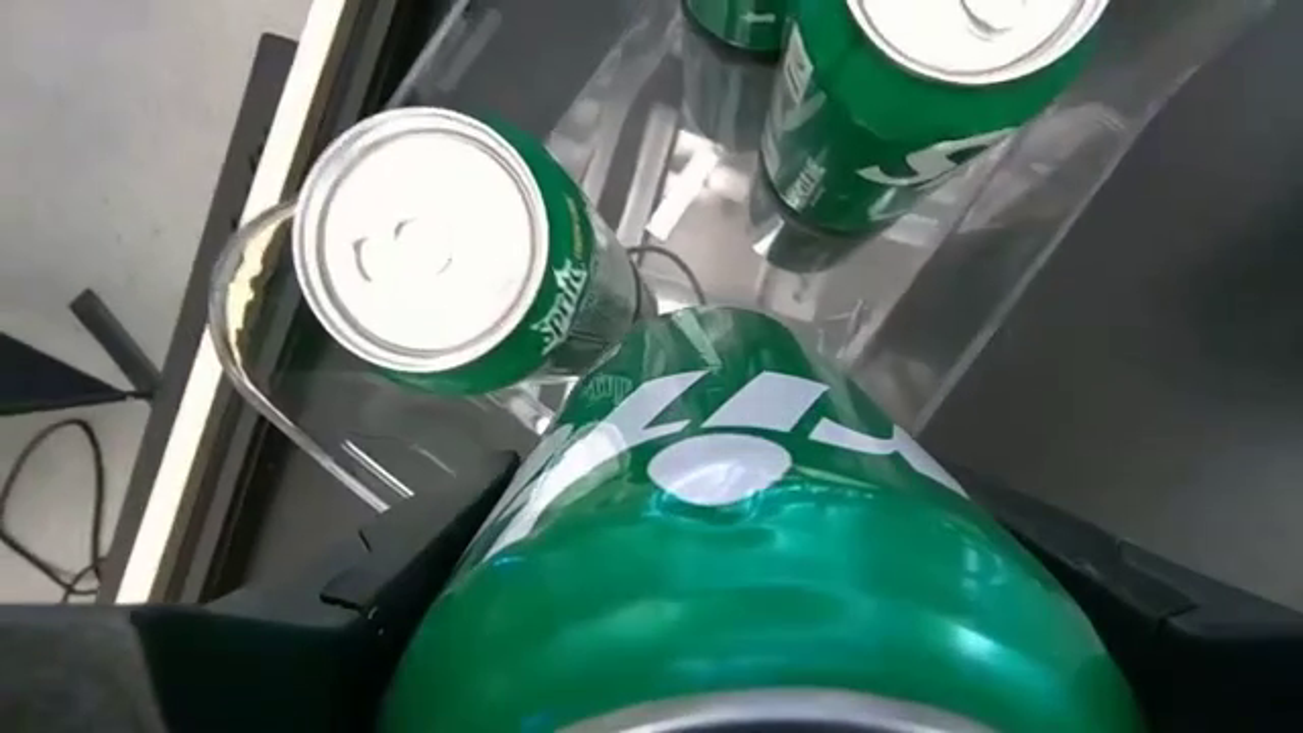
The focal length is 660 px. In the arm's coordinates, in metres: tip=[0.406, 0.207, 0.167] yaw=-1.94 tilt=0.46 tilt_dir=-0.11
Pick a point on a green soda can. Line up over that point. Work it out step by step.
Green soda can: at (740, 569)
Going straight down, the gripper lands at: (719, 487)
Error right in the picture ≈ 0.004 m
Error up in the picture ≈ -0.002 m
Picture right, in the arm's axes = (cos(yaw), sin(yaw)) = (cos(-1.94), sin(-1.94)) = (-0.361, -0.933)
Picture up, in the arm's axes = (-sin(yaw), cos(yaw)) = (0.933, -0.361)
Move = error right · picture right + error up · picture up = 0.004 · (-0.361, -0.933) + (-0.002) · (0.933, -0.361) = (-0.003, -0.003) m
Target = tip + move = (0.406, 0.207) + (-0.003, -0.003) = (0.403, 0.204) m
Distance to move = √((-0.003)² + (-0.003)²) = 0.004 m
Already lined up (within 0.02 m)? 0.004 < 0.02, so yes
